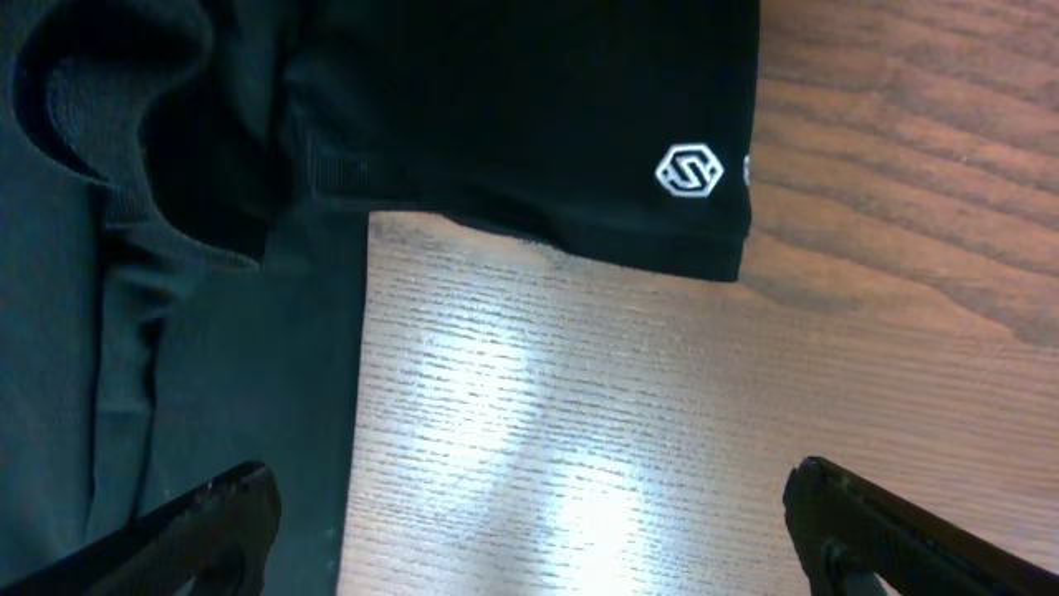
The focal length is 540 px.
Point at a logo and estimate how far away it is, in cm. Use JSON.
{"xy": [689, 173], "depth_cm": 16.3}
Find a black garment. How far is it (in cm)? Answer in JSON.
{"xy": [219, 123], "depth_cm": 13.3}
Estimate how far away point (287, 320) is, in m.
0.18
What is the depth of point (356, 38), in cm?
15.2
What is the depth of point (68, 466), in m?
0.18
